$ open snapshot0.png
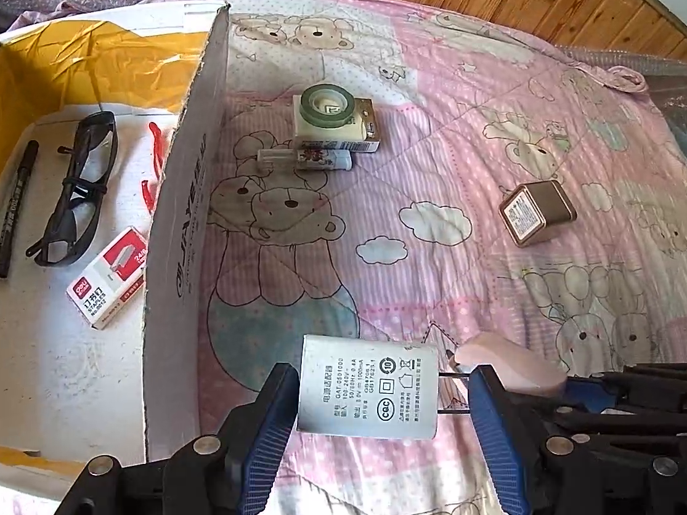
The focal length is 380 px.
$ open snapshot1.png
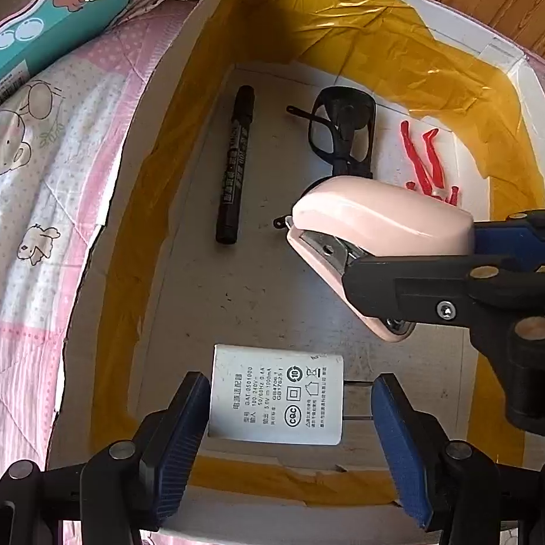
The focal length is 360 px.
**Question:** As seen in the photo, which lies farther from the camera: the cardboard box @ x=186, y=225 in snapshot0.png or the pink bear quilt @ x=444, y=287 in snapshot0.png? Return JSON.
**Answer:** {"result": "pink bear quilt"}

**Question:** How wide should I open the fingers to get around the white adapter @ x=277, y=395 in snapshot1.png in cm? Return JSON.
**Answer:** {"result_cm": 4.1}

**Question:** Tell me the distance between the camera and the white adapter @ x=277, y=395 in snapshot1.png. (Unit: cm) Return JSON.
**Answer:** {"result_cm": 10.6}

